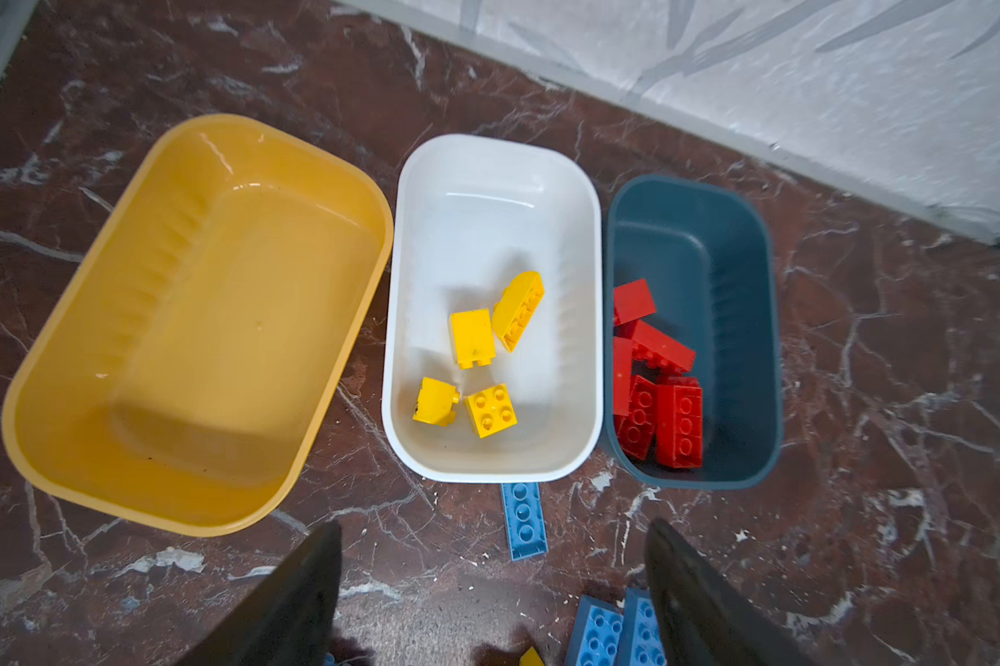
approach-axis distance from the jaw tips to the teal tub at pixel <737, 321> = 0.266 meters.
the white tub at pixel <498, 170> from fingertips, gripper axes = 0.010 meters to the right / 0.057 meters up / 0.289 meters forward.
the yellow tub at pixel <202, 321> lateral side relative to the gripper = Left.
measured depth of the yellow tub at pixel <202, 321> = 0.293 meters.
the teal tub at pixel <737, 321> sideways distance from gripper = 0.243 meters to the right.
